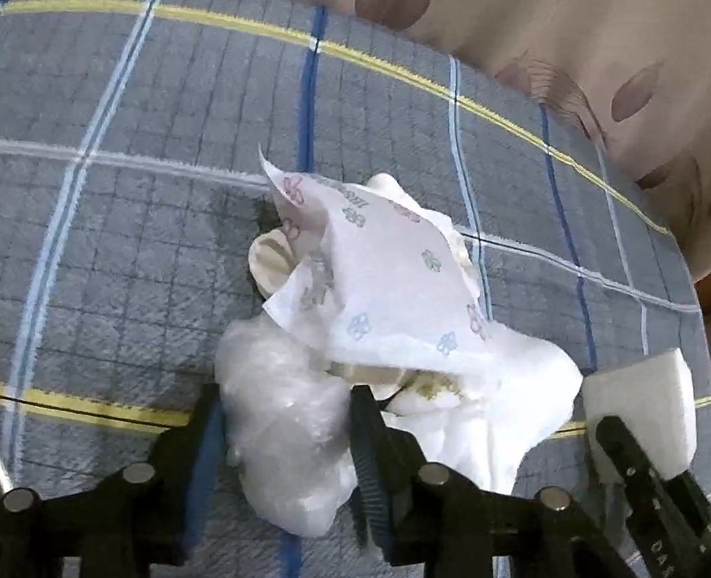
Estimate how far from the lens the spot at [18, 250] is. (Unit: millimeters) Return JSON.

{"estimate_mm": 119}

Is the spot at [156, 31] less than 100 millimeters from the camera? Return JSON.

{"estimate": false}

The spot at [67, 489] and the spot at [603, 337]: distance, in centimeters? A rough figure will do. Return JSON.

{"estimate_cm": 32}

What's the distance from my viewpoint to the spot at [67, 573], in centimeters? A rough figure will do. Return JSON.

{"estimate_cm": 9}

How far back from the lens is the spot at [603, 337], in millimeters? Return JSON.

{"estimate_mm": 259}

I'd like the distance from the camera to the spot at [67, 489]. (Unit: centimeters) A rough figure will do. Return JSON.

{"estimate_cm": 10}

